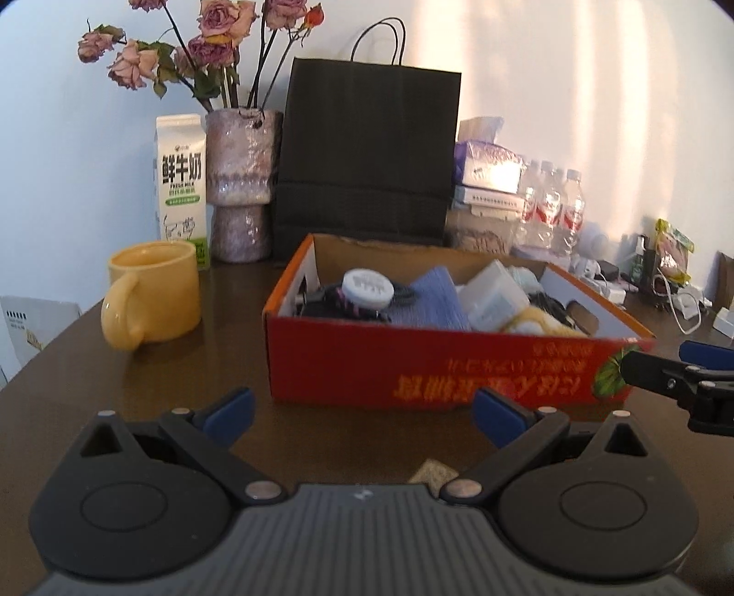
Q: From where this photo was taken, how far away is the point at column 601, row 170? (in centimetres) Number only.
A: 58.0
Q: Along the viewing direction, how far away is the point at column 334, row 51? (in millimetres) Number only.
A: 477
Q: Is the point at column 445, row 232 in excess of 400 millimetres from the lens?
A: yes
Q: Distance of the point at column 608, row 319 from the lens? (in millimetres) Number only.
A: 294
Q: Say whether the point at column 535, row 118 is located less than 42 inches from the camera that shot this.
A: yes
